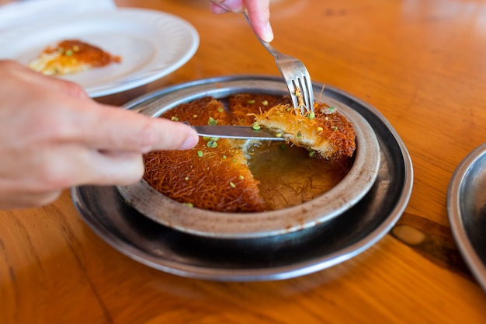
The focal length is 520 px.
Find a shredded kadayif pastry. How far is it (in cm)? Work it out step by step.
Pixel: (229, 158)
Opposite edges: (144, 178), (345, 119)
Span in the image = √((345 - 144)² + (178 - 119)²) = 209 px
True span ≈ 14.8 cm
Depth = focal length · true span / span in the image = 520 · 14.8 / 209 = 36.8 cm
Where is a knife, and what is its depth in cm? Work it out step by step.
Pixel: (236, 132)
Opposite edges: (185, 123), (284, 138)
Span in the image = √((284 - 185)² + (138 - 123)²) = 100 px
True span ≈ 7.1 cm
Depth = focal length · true span / span in the image = 520 · 7.1 / 100 = 36.9 cm
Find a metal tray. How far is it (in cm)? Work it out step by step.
Pixel: (267, 248)
Opposite edges: (102, 236), (409, 192)
Span in the image = √((409 - 102)² + (236 - 192)²) = 310 px
True span ≈ 18.7 cm
Depth = focal length · true span / span in the image = 520 · 18.7 / 310 = 31.4 cm
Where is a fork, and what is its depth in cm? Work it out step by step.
Pixel: (293, 77)
Opposite edges: (245, 10), (313, 112)
Span in the image = √((313 - 245)² + (112 - 10)²) = 123 px
True span ≈ 9.1 cm
Depth = focal length · true span / span in the image = 520 · 9.1 / 123 = 38.5 cm
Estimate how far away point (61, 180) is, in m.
0.266
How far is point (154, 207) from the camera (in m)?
0.317
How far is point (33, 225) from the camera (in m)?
0.340
